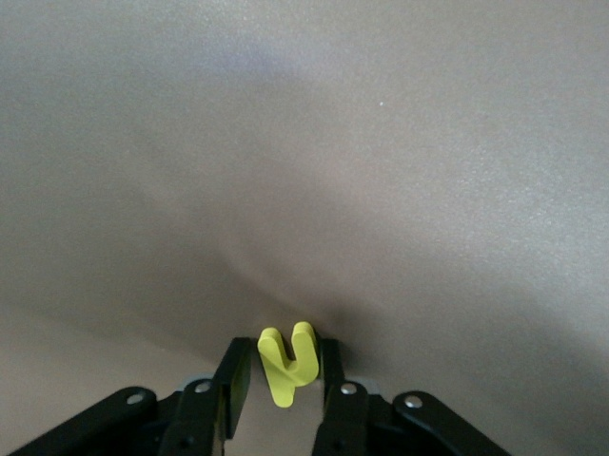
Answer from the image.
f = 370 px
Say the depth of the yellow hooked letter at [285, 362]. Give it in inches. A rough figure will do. 6 in
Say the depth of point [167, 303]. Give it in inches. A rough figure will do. 6 in
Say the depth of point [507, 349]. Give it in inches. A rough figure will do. 6 in
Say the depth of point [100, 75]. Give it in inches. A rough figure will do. 5 in
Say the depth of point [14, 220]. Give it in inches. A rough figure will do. 6 in
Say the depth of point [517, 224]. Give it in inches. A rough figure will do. 5 in
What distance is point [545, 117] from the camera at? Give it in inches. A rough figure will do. 5 in
